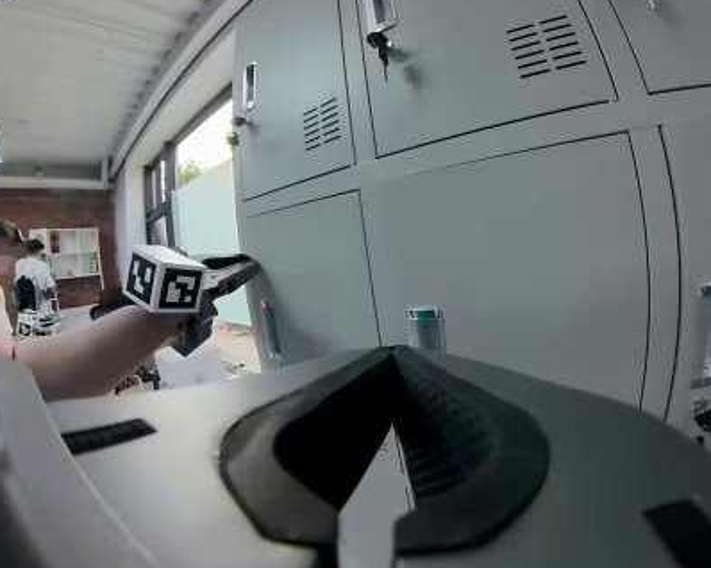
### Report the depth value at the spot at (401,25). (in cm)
22.5 cm from the camera.

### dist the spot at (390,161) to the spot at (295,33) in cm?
Looks like 30.4 cm.

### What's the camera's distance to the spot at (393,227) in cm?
Close to 29.6 cm.

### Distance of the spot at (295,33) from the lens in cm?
Around 31.9 cm.

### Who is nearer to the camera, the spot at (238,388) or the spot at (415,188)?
The nearer one is the spot at (238,388).

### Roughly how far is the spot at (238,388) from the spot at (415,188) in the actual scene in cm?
My estimate is 25.2 cm.

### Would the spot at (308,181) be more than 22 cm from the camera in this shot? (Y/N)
Y

